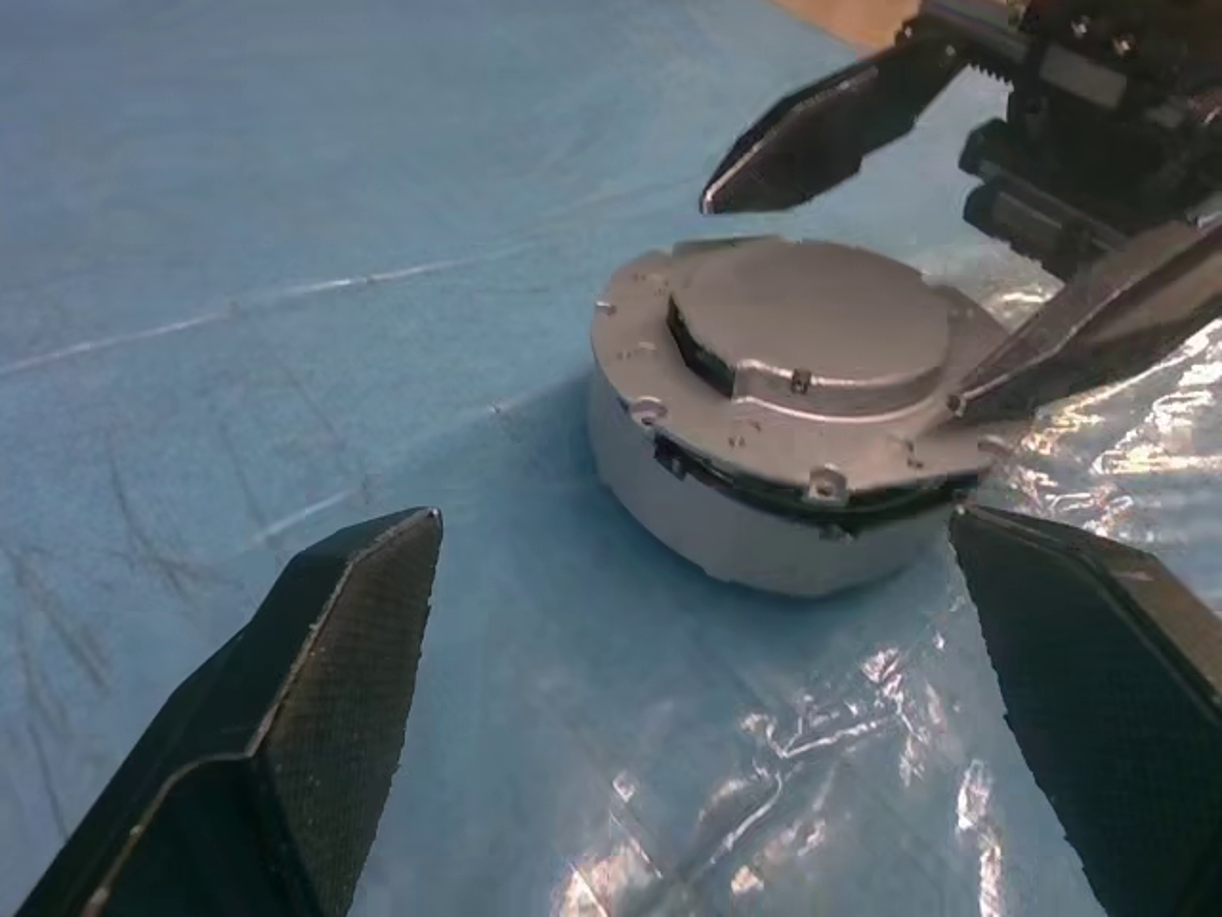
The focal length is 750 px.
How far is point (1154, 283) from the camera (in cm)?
13.1
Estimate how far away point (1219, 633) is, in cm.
6.6
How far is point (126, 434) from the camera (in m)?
0.162
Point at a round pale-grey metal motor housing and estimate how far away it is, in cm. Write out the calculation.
Location: (774, 373)
Endpoints: (591, 407), (1024, 427)
Size in pixels = sqrt((1024 - 591)^2 + (427 - 407)^2) = 433 px
True size ≈ 8.5 cm
Depth = focal length * true size / size in pixels = 750 * 8.5 / 433 = 14.7 cm
